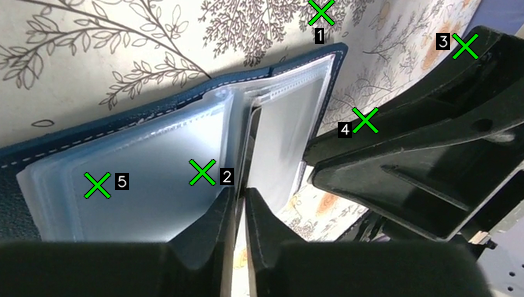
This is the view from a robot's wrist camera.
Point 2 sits 13.0 centimeters from the camera.
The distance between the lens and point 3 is 18.6 centimeters.
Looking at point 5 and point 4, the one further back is point 4.
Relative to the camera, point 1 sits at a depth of 14.8 centimeters.
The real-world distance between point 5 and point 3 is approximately 19.4 centimeters.
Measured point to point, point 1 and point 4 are 6.6 centimeters apart.
